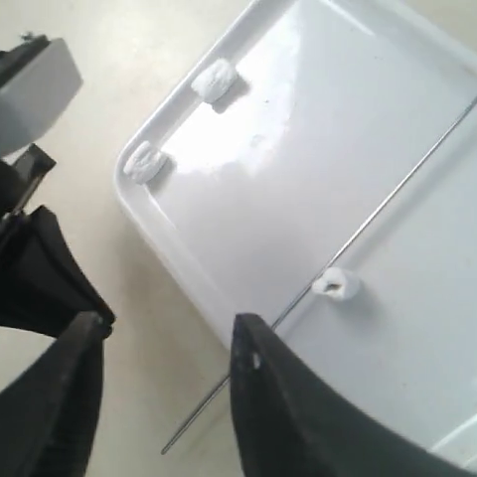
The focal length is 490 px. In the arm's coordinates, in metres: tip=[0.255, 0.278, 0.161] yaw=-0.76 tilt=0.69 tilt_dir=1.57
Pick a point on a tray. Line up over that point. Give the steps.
Tray: at (354, 84)
Spot straight below the gripper: (318, 310)
Offset right in the picture ~ 0.021 m
Offset up in the picture ~ 0.126 m
Picture right, in the arm's axes = (cos(yaw), sin(yaw)) = (cos(-0.76), sin(-0.76)) = (0.725, -0.689)
Picture up, in the arm's axes = (-sin(yaw), cos(yaw)) = (0.689, 0.725)
Move = offset right * picture right + offset up * picture up = 0.021 * (0.725, -0.689) + 0.126 * (0.689, 0.725) = (0.102, 0.077) m
Goal = tip + move = (0.255, 0.278) + (0.102, 0.077) = (0.357, 0.355) m
Distance to move = sqrt(0.102**2 + 0.077**2) = 0.128 m
Lined up already (within 0.02 m)? 0.128 >= 0.02, so no
